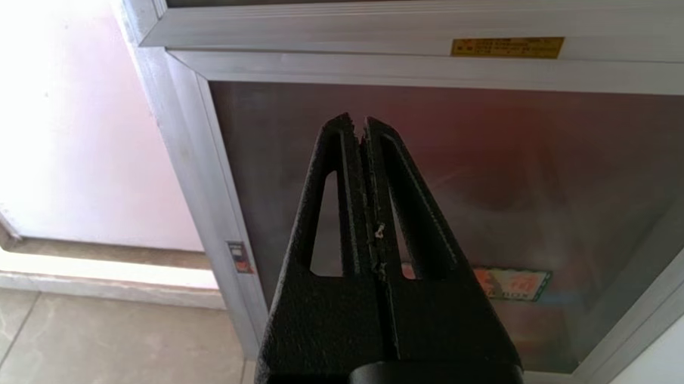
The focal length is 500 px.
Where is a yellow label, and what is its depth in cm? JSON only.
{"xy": [506, 47], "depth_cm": 41.2}
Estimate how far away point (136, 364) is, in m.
1.19
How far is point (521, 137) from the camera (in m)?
0.49
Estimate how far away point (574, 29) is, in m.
0.39
